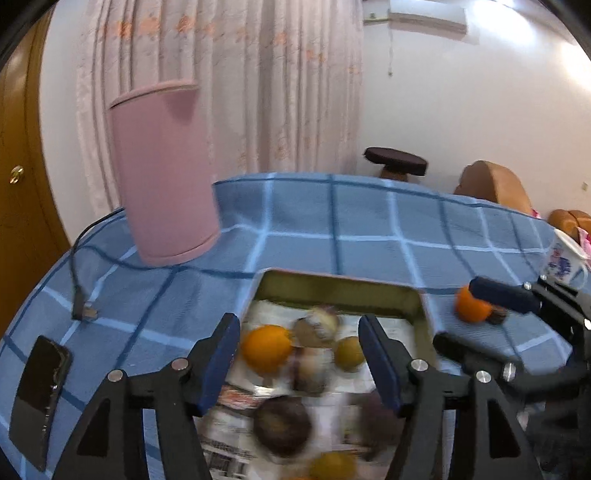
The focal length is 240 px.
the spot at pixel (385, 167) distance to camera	200.4 cm.
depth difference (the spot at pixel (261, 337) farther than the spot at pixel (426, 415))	10.3 cm.
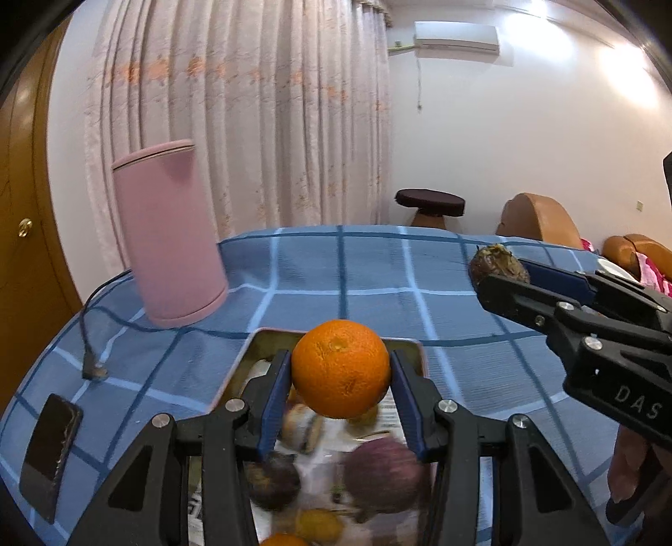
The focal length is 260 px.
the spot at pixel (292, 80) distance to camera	99.9 cm.
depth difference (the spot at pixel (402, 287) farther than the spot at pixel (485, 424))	29.8 cm.
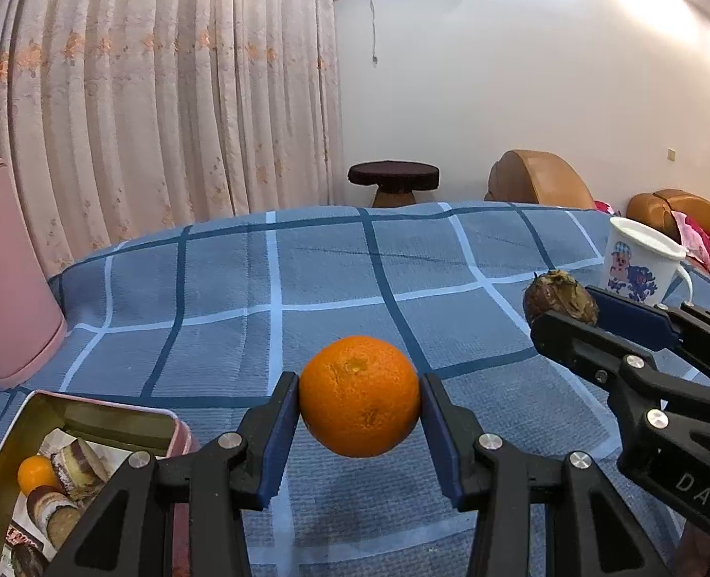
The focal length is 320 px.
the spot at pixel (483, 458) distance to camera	6.9 cm.
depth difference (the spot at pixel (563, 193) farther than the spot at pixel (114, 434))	90.4 cm.
